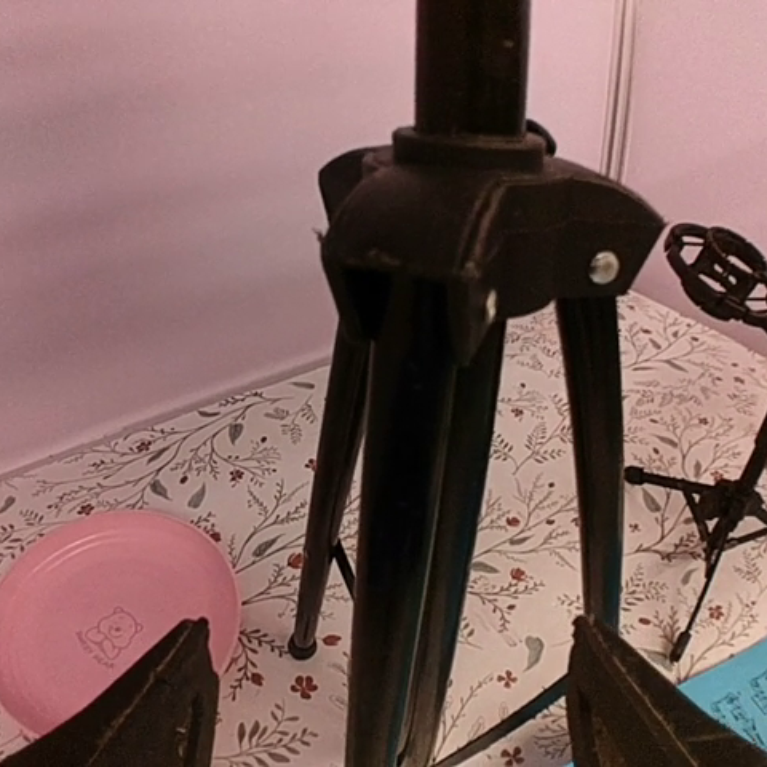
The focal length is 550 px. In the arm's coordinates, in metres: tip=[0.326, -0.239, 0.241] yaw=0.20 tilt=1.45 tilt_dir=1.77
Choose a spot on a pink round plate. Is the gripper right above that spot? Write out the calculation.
Pink round plate: pixel (98, 592)
Where the gripper would land: (391, 651)
Offset right in the image ≈ -0.216 m
Offset up in the image ≈ 0.153 m
Image right, in the arm's axes = (cos(yaw), sin(yaw)) = (cos(0.20), sin(0.20)) = (0.980, 0.199)
Image up, in the arm's axes = (-sin(yaw), cos(yaw)) = (-0.199, 0.980)
Move = offset right × image right + offset up × image up = -0.216 × (0.980, 0.199) + 0.153 × (-0.199, 0.980) = (-0.242, 0.107) m
Goal = tip + move = (0.326, -0.239) + (-0.242, 0.107) = (0.084, -0.132) m
Length of the move = √((-0.242)² + 0.107²) = 0.265 m
Lined up (within 0.02 m)? 0.265 ≥ 0.02, so no
